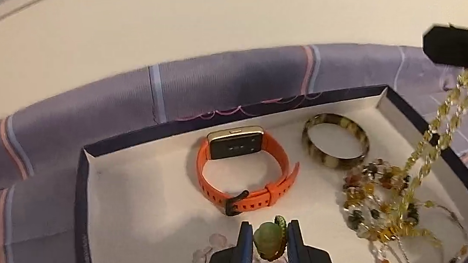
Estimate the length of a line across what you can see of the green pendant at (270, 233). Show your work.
Actual span ≈ 1.8 cm
Edges: (264, 222), (281, 255)
Span in the image = √((281 − 264)² + (255 − 222)²) = 37 px
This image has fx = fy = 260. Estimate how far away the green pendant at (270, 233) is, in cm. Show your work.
Depth = focal length × actual span / span in the image = 260 × 1.8 / 37 = 12.6 cm
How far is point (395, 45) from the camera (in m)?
0.339
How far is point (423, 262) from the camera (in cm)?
16.0
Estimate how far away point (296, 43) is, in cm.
27.8
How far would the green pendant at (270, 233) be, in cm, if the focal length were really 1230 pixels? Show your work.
Depth = focal length × actual span / span in the image = 1230 × 1.8 / 37 = 59.8 cm
